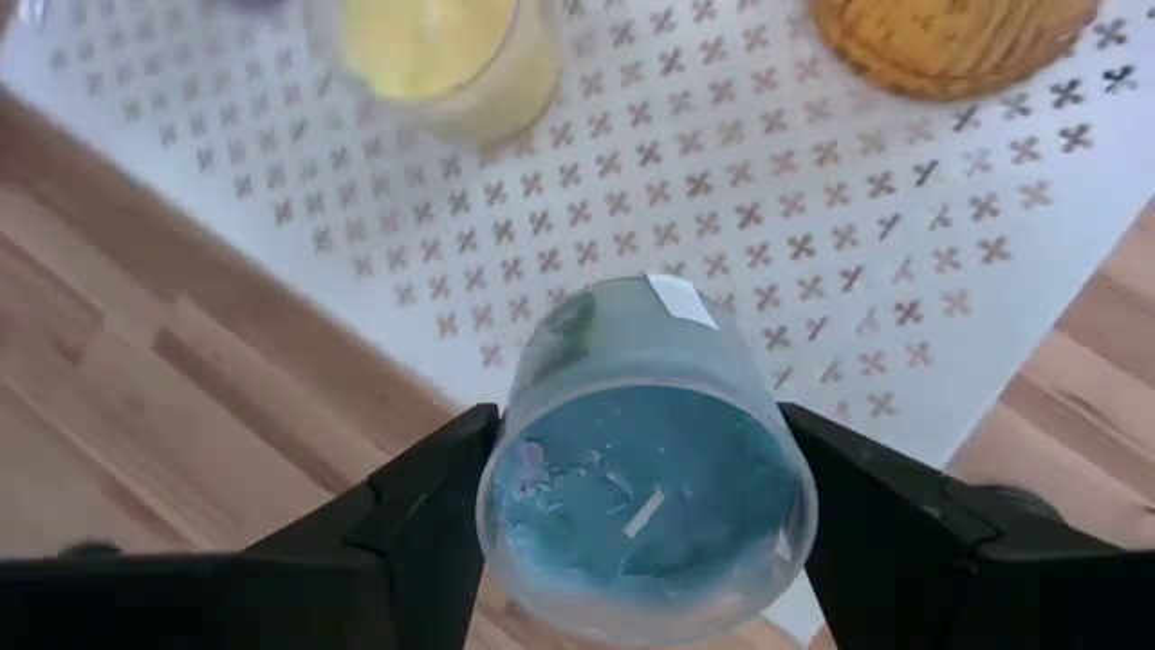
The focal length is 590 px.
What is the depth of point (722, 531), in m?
0.093
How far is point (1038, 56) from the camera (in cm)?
13.6
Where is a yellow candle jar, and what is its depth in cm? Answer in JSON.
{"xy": [455, 60], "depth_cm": 12.9}
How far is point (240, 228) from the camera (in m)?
0.190
